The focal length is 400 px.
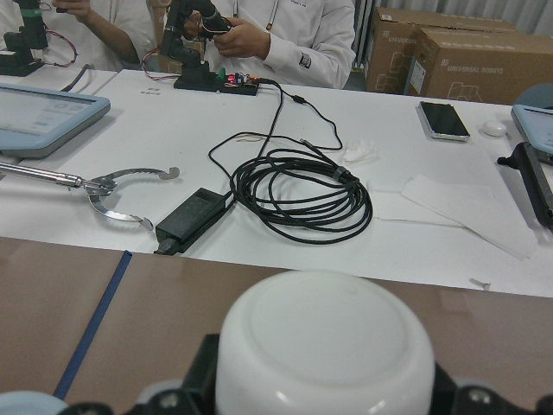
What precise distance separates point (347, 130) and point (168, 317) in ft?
1.921

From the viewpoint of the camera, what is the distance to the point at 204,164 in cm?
71.2

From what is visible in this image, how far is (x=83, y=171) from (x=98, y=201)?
0.109 meters

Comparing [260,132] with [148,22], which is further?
[148,22]

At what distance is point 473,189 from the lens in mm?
695

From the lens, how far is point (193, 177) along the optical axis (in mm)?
680

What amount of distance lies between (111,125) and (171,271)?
495mm

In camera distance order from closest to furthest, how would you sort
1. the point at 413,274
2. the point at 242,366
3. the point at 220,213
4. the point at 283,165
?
the point at 242,366 → the point at 413,274 → the point at 220,213 → the point at 283,165

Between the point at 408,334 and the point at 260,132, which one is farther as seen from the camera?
the point at 260,132

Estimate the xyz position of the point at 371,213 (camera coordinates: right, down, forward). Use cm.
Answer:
(14.6, 0.9, 62.6)

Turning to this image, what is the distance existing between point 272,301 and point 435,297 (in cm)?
34.0

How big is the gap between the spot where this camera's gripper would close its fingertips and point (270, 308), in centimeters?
5.5

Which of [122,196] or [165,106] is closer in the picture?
[122,196]

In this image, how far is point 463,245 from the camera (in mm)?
586

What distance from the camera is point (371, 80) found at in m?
2.760

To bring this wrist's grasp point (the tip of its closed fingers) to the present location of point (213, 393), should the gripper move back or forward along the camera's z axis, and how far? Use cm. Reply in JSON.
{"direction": "back", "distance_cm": 3.1}

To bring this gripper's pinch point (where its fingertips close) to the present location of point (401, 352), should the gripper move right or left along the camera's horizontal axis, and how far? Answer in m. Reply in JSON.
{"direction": "right", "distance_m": 0.020}

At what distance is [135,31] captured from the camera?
132.7 centimetres

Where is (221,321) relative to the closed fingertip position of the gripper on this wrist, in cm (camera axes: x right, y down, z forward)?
(-6.5, 4.9, 21.6)

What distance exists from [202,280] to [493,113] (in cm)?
84.0

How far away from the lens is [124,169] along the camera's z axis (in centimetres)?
65.9

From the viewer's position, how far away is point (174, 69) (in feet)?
3.389

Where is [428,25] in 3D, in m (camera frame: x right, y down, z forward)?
(0.932, -1.133, 2.496)

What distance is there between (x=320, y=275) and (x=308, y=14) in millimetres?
1184

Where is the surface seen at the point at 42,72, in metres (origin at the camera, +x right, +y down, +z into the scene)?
(-0.578, -0.332, 0.982)

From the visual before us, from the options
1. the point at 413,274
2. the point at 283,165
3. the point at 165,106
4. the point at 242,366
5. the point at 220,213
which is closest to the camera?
the point at 242,366

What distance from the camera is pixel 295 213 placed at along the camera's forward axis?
1.974ft
